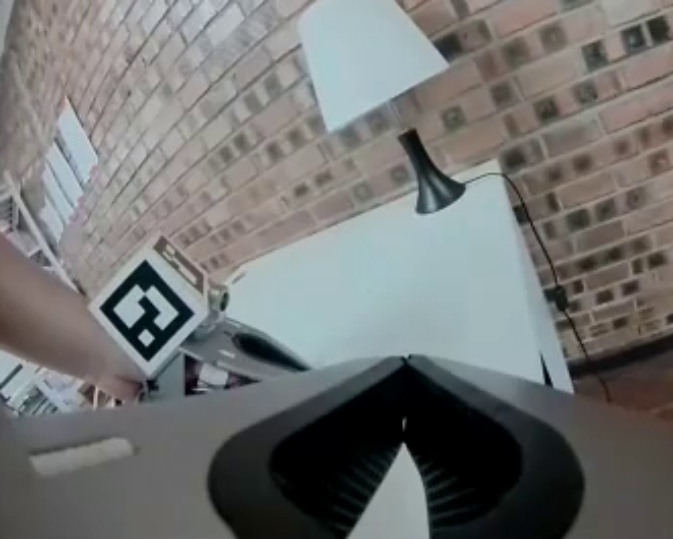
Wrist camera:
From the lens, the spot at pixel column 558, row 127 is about 413mm away.
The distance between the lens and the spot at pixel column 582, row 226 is 499mm.
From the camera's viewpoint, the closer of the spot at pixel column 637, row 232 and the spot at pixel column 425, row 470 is the spot at pixel column 425, row 470.
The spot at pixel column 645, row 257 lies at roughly 469mm from the camera.
